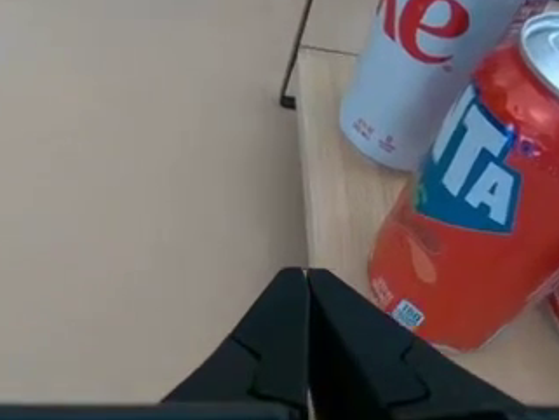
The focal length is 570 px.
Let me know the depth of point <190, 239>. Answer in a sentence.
The depth is 298 mm.
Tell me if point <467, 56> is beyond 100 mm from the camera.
Yes
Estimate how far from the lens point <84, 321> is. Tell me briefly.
Roughly 255 mm.
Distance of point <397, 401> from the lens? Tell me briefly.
About 61 mm from the camera.
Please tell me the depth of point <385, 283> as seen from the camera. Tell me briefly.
Depth: 229 mm.
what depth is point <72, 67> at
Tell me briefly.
Roughly 362 mm.
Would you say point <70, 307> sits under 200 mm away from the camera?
No
